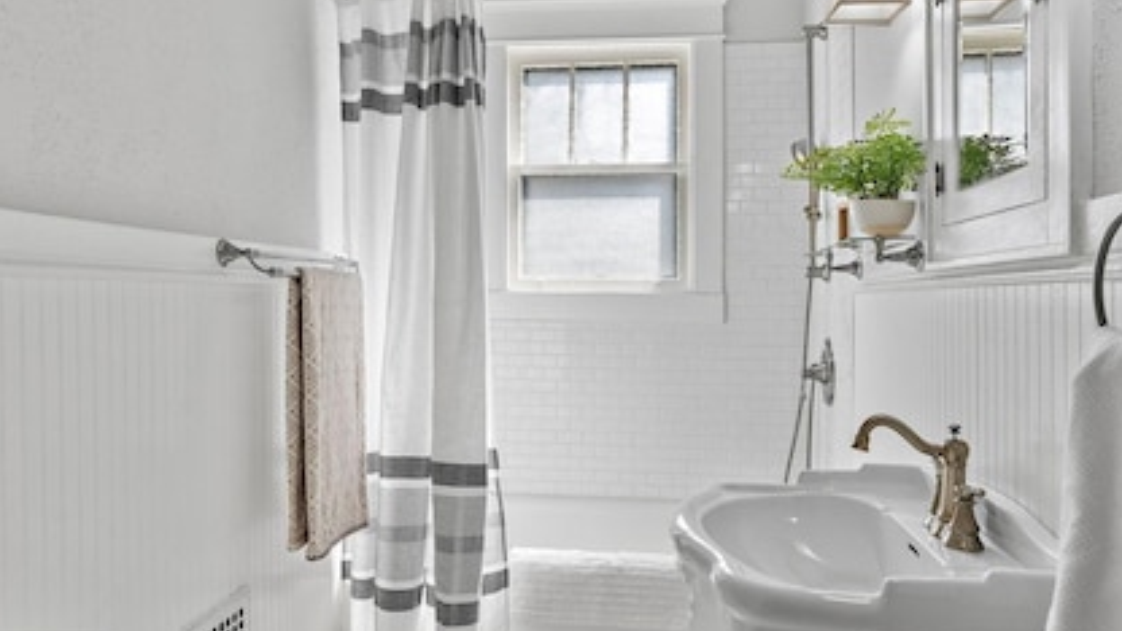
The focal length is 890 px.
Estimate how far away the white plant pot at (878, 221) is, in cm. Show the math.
Edges: (850, 217), (915, 217)
Physical size ≈ 13.2 cm
Apparent size = 915 - 850 = 65 px
Depth = focal length * physical size / apparent size = 890 * 13.2 / 65 = 180.7 cm
